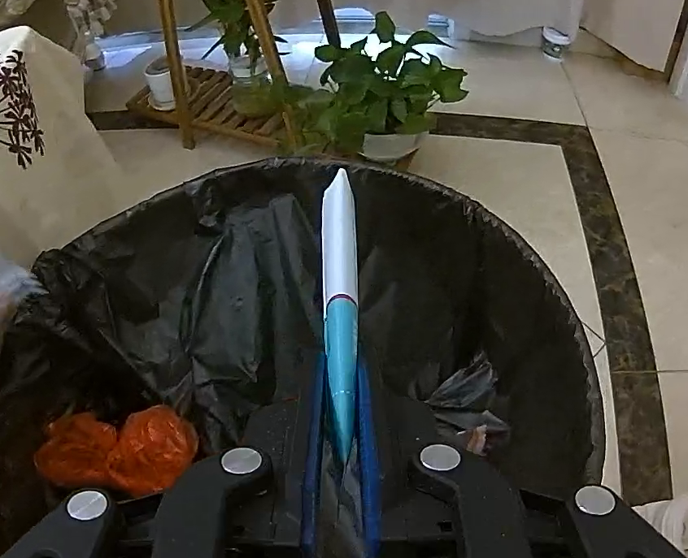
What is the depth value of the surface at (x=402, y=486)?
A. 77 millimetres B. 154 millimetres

A

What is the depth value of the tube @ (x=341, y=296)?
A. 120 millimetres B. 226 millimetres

A

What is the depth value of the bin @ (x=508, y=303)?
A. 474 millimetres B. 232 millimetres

B

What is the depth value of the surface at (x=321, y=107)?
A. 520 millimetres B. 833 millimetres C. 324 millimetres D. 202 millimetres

B

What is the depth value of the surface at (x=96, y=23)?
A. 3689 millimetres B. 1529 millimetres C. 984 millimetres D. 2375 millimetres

C

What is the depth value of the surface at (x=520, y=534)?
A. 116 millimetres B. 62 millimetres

B

